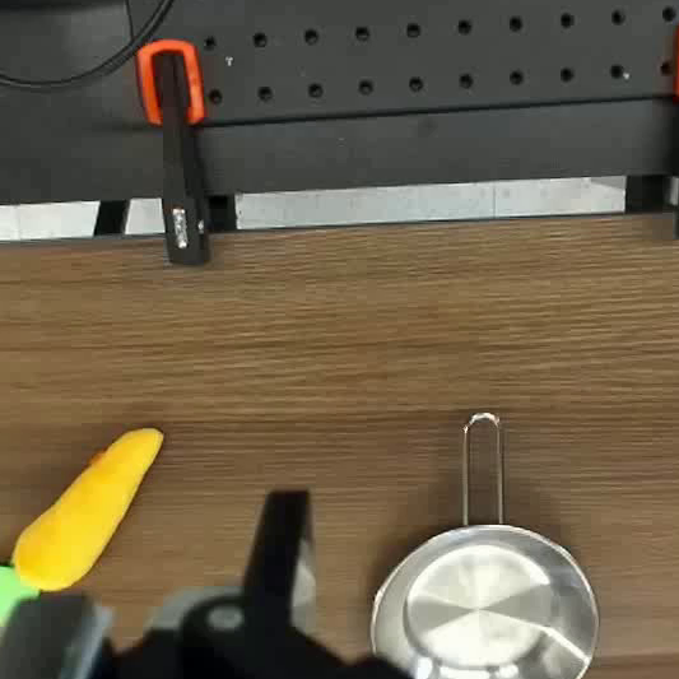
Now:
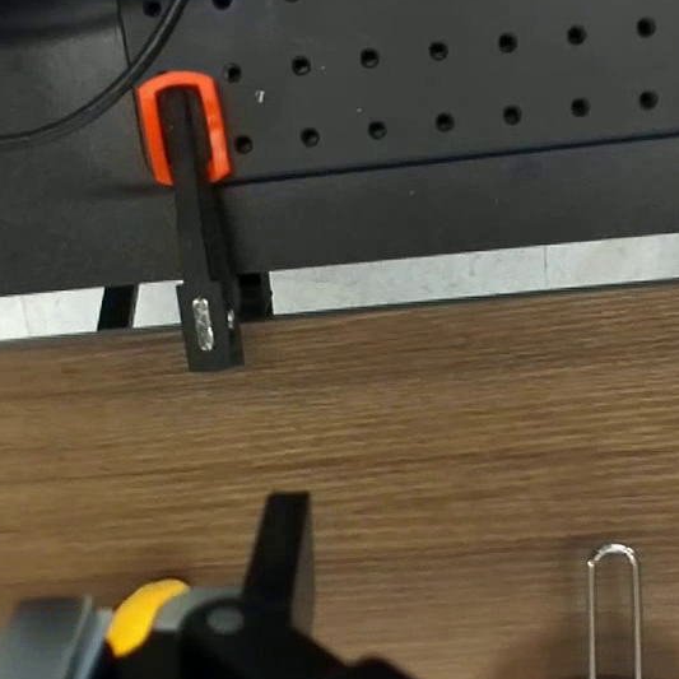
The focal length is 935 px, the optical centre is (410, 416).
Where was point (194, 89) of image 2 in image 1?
[180, 54]
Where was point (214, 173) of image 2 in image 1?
[192, 117]
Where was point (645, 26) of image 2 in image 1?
[515, 22]
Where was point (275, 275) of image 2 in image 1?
[239, 196]
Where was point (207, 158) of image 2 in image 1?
[187, 106]
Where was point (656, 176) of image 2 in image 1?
[521, 135]
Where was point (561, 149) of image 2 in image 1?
[451, 111]
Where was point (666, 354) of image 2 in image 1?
[531, 272]
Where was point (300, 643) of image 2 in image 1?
on the gripper
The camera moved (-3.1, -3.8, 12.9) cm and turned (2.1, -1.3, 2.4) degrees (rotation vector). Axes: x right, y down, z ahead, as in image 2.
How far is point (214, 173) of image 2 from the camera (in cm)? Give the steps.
Match in image 1: (192, 117)
Lens distortion: small
With the camera's turn undone = (192, 117) rotated by (-2.1, 1.3, -2.4) degrees = (205, 165)
Shift in x = 205 - 214 = -9 px, too small to triangulate
Estimated depth ~ 34.5 cm
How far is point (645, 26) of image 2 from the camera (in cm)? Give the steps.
Match in image 1: (515, 22)
Lens distortion: small
With the camera's turn undone = (515, 22) rotated by (-2.1, 1.3, -2.4) degrees = (519, 56)
Shift in x = 519 - 645 = -126 px
Pixels from centre = 519 - 410 = 109 px
Depth = (focal length * move right - pixels from centre * move ahead) / shift = (935 * (-3.1) - 109 * 12.9) / (-126) = (-2898.5 - 1406.1) / (-126) = -4304.6 / (-126) = 34.2 cm
